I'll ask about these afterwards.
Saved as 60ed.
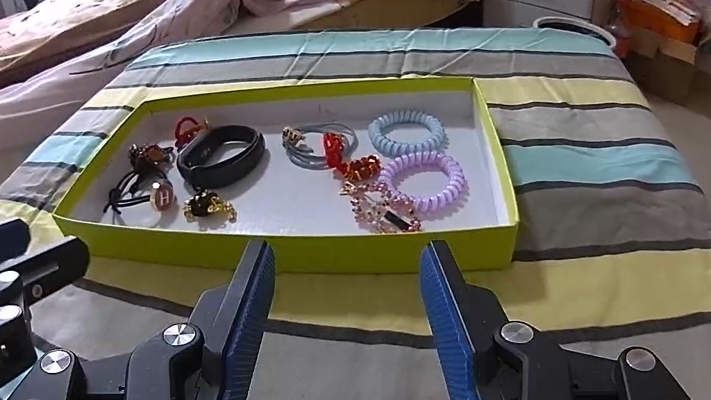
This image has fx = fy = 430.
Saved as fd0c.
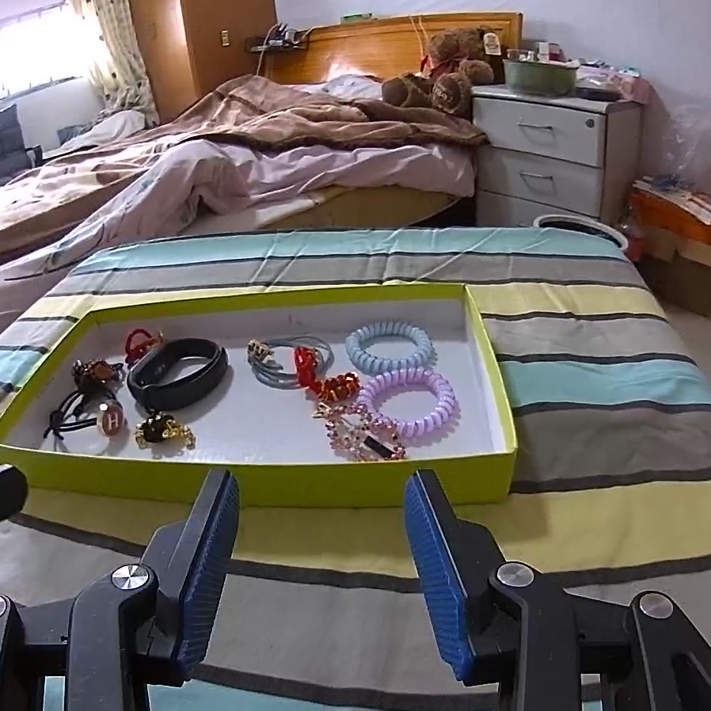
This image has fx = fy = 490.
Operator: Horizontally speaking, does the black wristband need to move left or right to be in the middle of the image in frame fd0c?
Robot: Right
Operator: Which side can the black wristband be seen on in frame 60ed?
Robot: Left
